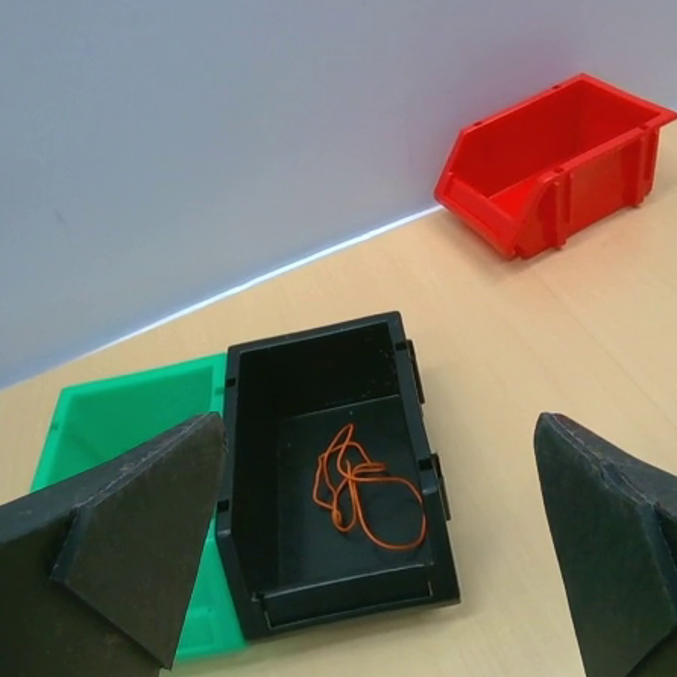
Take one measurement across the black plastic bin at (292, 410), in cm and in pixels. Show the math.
Real size ≈ 17.9 cm
Edges: (297, 333), (350, 616)
Size in the image = √((350 − 297)² + (616 − 333)²) = 288 px
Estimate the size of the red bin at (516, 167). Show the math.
Real size ≈ 19.8 cm
Edges: (455, 213), (674, 112)
Size in the image = √((674 − 455)² + (213 − 112)²) = 241 px
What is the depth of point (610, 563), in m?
0.100
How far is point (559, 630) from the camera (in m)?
0.323
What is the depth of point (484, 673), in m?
0.316
